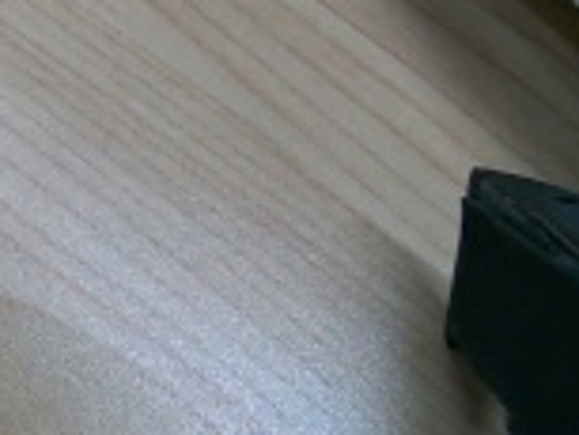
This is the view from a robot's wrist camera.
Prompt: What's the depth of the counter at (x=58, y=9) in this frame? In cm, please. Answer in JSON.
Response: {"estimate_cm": 12.6}

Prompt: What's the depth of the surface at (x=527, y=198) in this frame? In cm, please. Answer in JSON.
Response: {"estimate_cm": 8.9}

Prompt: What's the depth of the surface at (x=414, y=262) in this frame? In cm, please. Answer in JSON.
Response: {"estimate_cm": 11.7}

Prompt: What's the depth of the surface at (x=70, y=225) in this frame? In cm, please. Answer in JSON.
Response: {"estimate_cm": 11.0}

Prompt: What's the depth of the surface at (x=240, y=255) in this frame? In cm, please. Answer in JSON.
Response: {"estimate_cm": 11.2}

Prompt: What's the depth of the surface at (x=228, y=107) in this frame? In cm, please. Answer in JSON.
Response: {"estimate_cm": 12.3}

